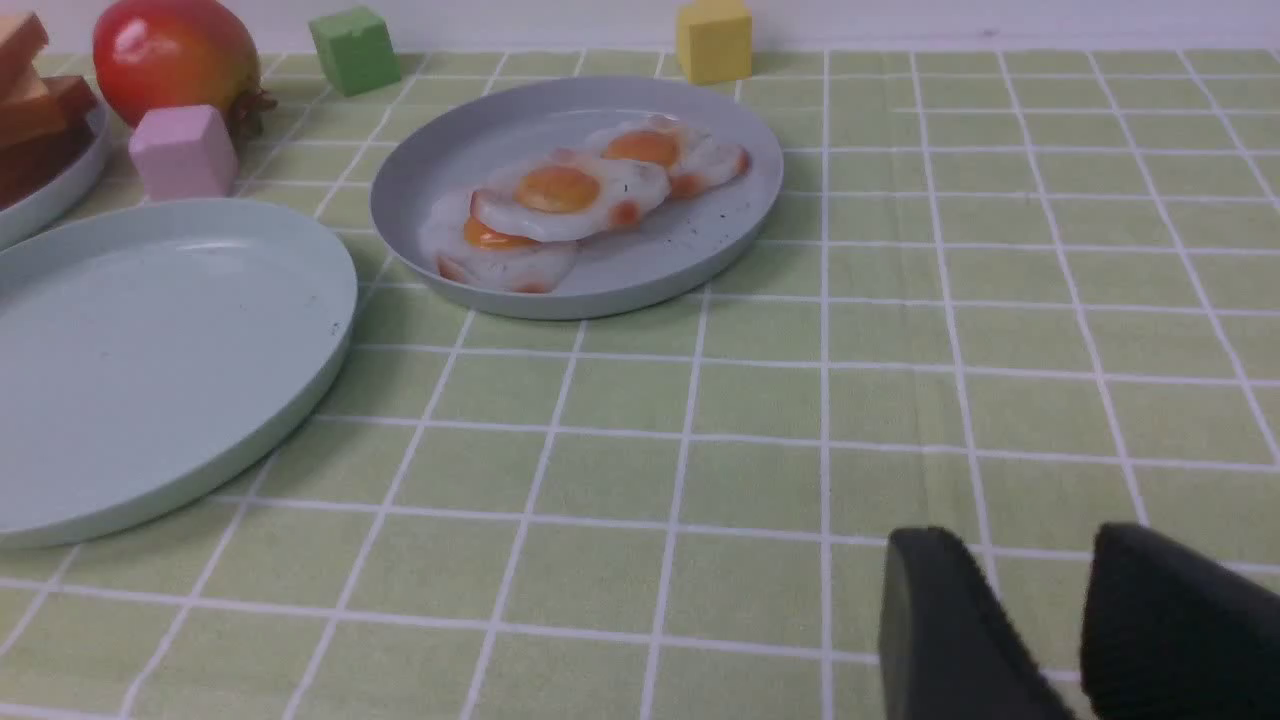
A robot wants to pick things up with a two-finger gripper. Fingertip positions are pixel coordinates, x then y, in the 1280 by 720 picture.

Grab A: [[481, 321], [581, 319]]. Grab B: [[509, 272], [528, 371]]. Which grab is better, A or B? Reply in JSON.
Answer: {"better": "B", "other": "too_narrow"}

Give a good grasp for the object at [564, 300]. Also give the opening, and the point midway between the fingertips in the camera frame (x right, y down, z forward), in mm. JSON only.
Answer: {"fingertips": [[583, 288], [646, 341]], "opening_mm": 43, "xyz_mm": [-18, -25, 359]}

